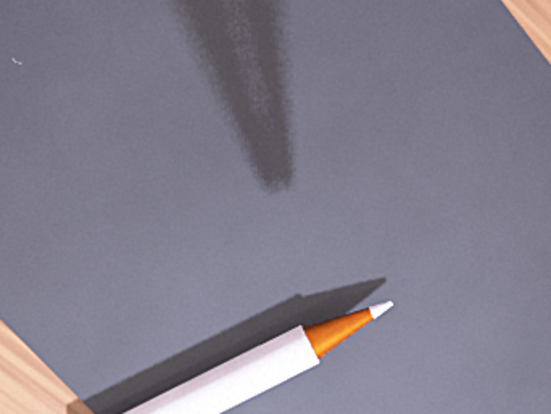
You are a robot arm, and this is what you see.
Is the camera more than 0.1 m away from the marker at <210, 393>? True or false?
True
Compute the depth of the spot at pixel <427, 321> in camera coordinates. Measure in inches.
9.4
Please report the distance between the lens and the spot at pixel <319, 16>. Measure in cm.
22.6
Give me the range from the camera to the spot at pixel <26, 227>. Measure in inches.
9.0
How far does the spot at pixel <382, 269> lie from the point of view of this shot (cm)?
23.7
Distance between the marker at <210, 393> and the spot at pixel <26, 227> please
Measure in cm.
8.9
